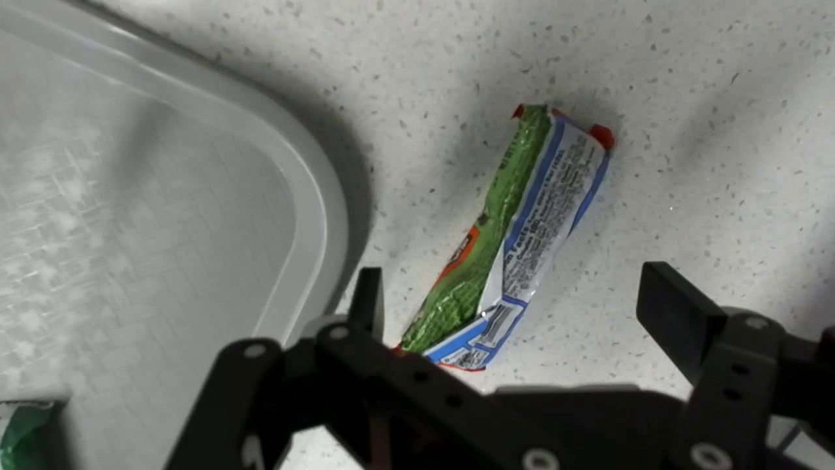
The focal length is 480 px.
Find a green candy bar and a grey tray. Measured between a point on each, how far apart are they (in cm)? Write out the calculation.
Green candy bar: at (447, 312), depth ≈ 19.5 cm
Grey tray: at (175, 220), depth ≈ 18.6 cm
Difference across the image ≈ 11.3 cm
Depth difference = 19.5 - 18.6 = 0.9 cm
Total distance = sqrt(difference across the image^2 + depth difference^2) = sqrt(11.3^2 + 0.9^2) = 11.3 cm
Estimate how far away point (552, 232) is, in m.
0.192
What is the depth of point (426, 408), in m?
0.082
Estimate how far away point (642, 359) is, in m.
0.249
